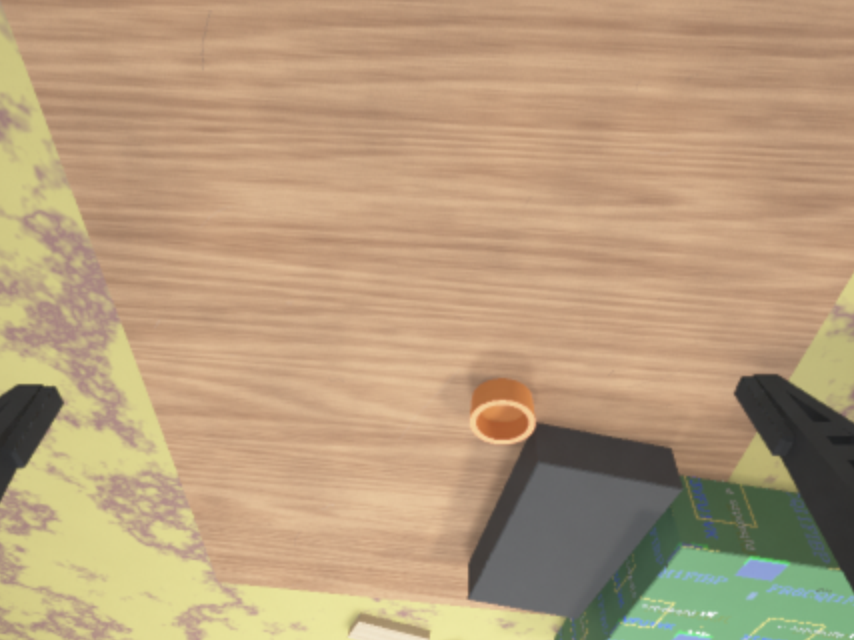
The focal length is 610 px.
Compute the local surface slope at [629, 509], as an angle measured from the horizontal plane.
0 degrees.
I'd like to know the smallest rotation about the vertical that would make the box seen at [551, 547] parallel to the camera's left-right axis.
79 degrees.
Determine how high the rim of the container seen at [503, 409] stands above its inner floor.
1.2 cm.
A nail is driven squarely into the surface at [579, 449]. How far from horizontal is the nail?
0 degrees.
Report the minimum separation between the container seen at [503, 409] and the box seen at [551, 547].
0.7 cm.
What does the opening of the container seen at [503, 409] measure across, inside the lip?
2.7 cm.
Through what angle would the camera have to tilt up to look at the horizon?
51 degrees.
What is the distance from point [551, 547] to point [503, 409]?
9.8 cm.
